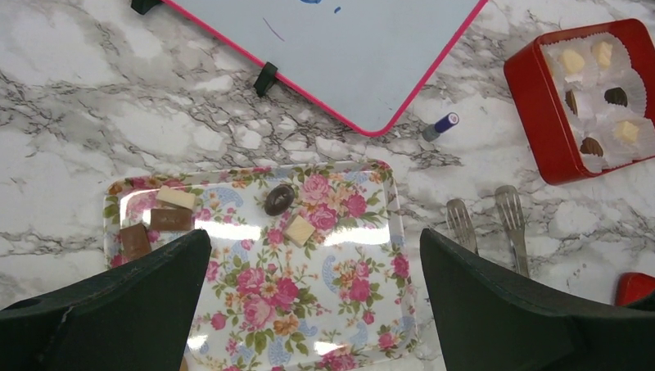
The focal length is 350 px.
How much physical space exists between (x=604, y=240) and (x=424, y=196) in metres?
0.26

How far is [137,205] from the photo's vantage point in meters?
0.35

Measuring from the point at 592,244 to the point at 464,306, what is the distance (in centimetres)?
47.3

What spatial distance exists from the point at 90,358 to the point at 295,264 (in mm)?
300

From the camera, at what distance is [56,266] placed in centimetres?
32.9

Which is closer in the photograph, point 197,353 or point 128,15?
point 197,353

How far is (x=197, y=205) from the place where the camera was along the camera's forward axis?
1.185ft

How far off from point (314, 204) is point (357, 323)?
13.4 cm

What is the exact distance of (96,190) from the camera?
34.8 cm

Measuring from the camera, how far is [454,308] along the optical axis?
0.11 meters

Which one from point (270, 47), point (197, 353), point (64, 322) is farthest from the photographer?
point (270, 47)

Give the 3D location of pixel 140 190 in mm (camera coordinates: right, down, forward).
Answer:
(-186, 5, 352)

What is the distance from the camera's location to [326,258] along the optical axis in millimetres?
378

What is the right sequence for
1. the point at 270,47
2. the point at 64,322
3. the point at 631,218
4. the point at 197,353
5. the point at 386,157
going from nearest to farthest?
the point at 64,322, the point at 197,353, the point at 270,47, the point at 386,157, the point at 631,218

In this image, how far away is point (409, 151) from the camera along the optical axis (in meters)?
0.43

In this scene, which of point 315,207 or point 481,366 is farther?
point 315,207

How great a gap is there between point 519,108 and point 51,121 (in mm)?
542

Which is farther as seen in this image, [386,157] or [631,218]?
[631,218]

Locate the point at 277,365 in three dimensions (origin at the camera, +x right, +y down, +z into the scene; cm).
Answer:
(-5.0, 18.0, 34.9)

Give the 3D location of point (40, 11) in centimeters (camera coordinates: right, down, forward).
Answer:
(-29.5, -17.9, 36.8)

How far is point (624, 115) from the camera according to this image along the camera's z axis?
0.47 meters

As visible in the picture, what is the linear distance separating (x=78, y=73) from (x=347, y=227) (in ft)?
1.06

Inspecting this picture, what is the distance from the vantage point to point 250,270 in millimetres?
359
